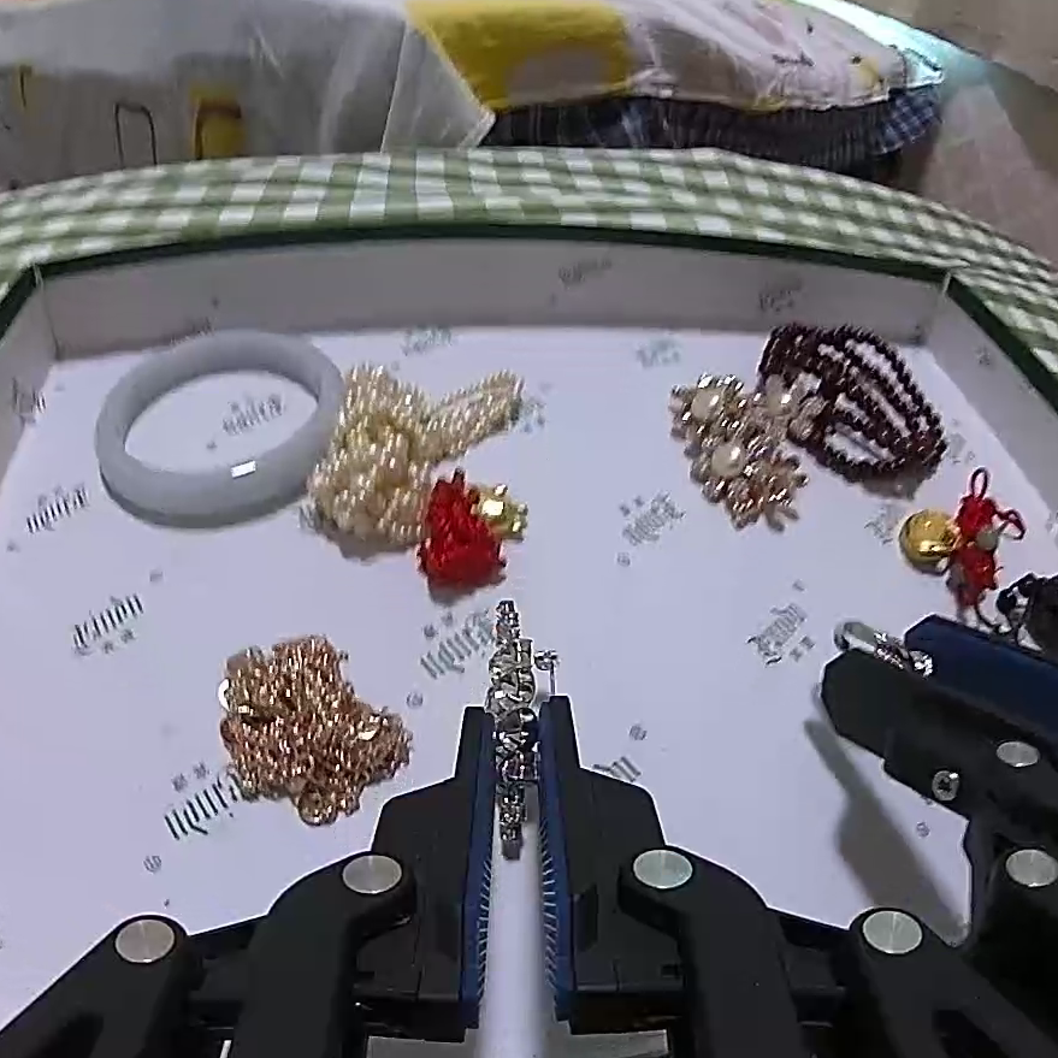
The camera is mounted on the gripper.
Input: Could you check if the tray at (10, 779) is to the left or right of the red charm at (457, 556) in this image?
Output: left
Input: Judging by the image, which way, down or up, should the tray at (10, 779) go to reach the red charm?
Output: up
Input: With the gripper fingers opening to 31 millimetres, is the red charm too wide to fit between them? Reply YES or NO.
Output: NO
